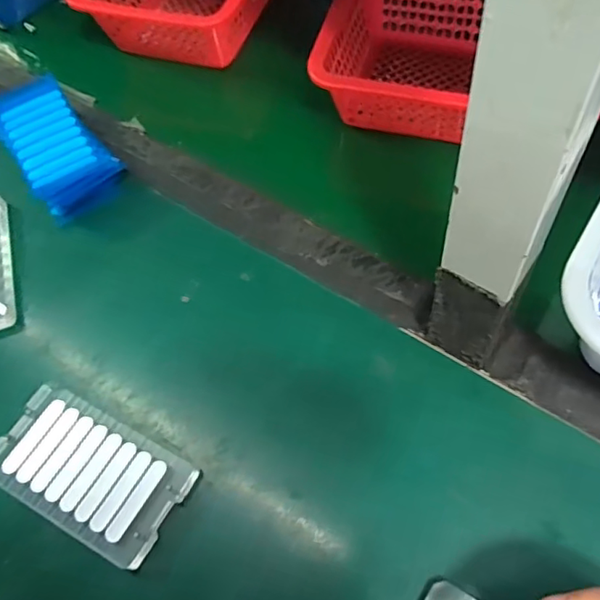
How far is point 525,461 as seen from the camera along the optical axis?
336 millimetres

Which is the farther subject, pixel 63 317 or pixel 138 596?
pixel 63 317

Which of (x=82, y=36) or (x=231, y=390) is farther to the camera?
(x=82, y=36)

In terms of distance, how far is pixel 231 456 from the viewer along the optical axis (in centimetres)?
36.3

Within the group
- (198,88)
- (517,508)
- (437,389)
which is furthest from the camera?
(198,88)

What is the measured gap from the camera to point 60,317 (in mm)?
440

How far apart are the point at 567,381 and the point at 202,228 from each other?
0.290 metres

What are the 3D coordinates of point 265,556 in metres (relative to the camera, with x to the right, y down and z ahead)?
(-0.020, 0.152, 0.333)

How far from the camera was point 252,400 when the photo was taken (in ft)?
1.248

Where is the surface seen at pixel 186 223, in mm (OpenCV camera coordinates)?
(-87, -58, 461)

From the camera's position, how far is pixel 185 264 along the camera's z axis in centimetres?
44.2

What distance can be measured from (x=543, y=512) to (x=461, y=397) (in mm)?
85

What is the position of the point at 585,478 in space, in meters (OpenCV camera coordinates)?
(0.170, 0.107, 0.318)

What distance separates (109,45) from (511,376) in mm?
495

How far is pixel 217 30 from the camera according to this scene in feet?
1.698

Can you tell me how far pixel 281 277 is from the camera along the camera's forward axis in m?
0.423

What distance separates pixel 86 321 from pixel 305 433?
0.182m

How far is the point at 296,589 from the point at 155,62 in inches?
19.45

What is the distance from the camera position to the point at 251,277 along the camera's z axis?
1.402ft

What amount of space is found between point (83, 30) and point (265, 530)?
0.509 m

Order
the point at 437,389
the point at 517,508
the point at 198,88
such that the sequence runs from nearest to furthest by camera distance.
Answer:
the point at 517,508 → the point at 437,389 → the point at 198,88

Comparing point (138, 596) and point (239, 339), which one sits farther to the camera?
point (239, 339)

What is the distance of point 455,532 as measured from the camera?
0.329m
